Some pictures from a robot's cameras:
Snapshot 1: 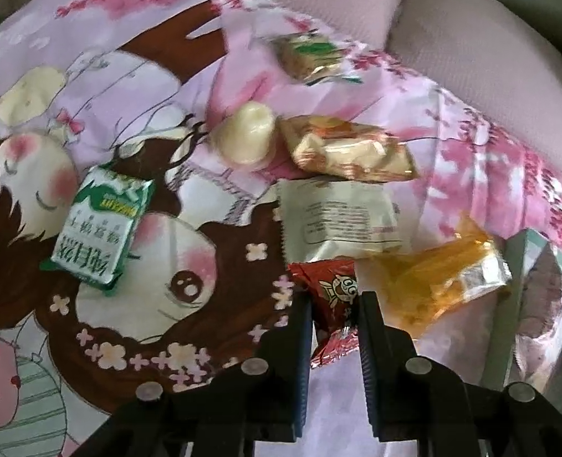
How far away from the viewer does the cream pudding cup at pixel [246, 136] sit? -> ~210mm.
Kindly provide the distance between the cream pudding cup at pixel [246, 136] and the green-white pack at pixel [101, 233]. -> ~106mm.
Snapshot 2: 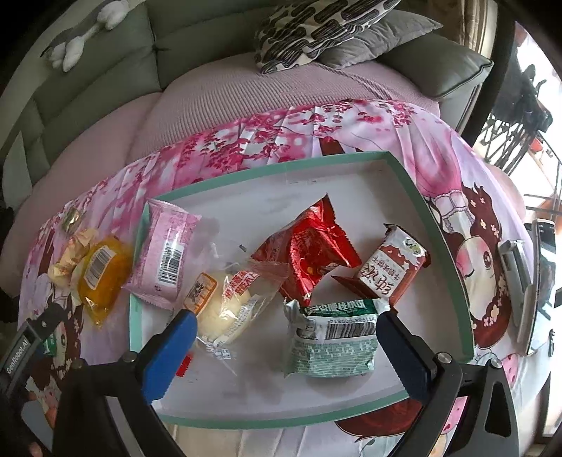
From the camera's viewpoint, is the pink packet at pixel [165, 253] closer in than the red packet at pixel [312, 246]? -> Nope.
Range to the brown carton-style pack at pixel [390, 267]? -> ~155mm.
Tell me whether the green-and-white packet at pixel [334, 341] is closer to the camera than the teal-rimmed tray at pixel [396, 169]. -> Yep.
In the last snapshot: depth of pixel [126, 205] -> ~252mm.
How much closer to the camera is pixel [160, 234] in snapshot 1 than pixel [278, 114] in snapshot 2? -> 104mm.
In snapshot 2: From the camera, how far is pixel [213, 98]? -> ~352mm.
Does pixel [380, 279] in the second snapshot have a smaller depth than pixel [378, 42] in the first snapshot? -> Yep.
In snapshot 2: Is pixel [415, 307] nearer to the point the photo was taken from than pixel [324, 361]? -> Nope.
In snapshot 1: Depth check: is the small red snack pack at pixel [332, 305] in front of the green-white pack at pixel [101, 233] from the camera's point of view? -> Yep.
